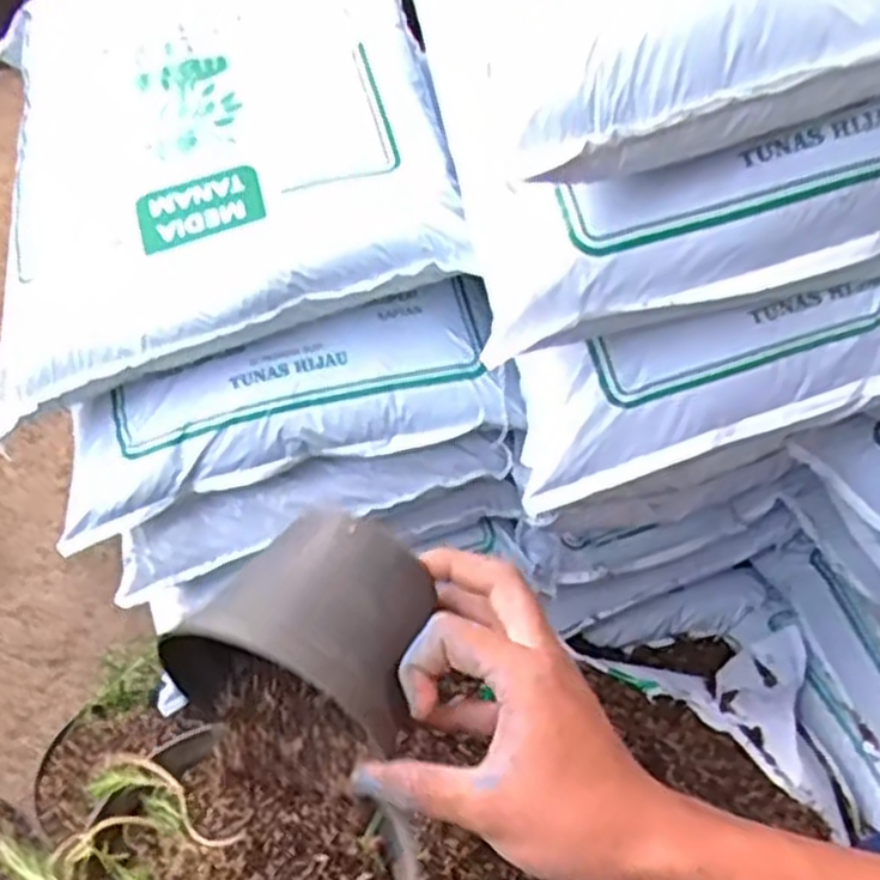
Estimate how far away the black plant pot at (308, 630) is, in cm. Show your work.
Edges: (158, 656), (408, 709)
True span ≈ 12.3 cm
Span in the image = √((408 − 158)² + (709 − 656)²) = 256 px
Focal length ≈ 940 px
Distance from the camera = focal length × true span ÷ span in the image = 940 × 12.3 ÷ 256 = 45.2 cm
